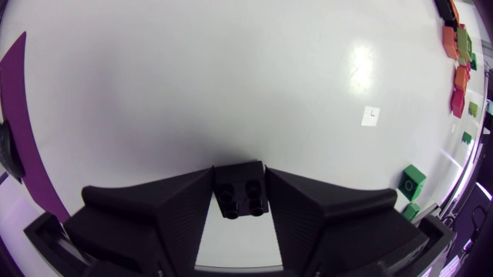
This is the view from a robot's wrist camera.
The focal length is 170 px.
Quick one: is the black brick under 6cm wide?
Yes
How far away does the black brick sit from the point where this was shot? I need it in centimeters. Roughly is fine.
10
